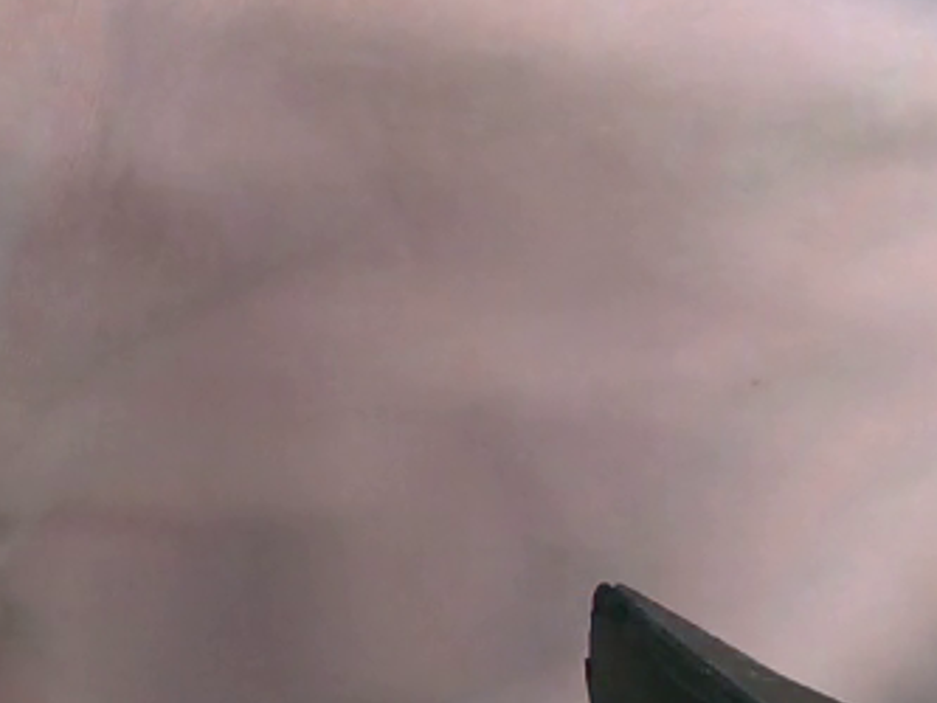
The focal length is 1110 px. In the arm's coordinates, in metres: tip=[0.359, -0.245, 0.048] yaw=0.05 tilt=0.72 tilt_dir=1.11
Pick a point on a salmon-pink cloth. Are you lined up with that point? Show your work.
Salmon-pink cloth: pixel (400, 229)
Going straight down, the gripper lands at: (249, 586)
Error right in the picture ≈ 0.019 m
Error up in the picture ≈ 0.050 m
Picture right, in the arm's axes = (cos(yaw), sin(yaw)) = (cos(0.05), sin(0.05)) = (0.999, 0.050)
Picture up, in the arm's axes = (-sin(yaw), cos(yaw)) = (-0.050, 0.999)
Move = error right × picture right + error up × picture up = 0.019 × (0.999, 0.050) + 0.050 × (-0.050, 0.999) = (0.016, 0.051) m
Target = tip + move = (0.359, -0.245) + (0.016, 0.051) = (0.375, -0.194) m
Length of the move = √(0.016² + 0.051²) = 0.053 m
Lined up (within 0.02 m)? 0.053 ≥ 0.02, so no
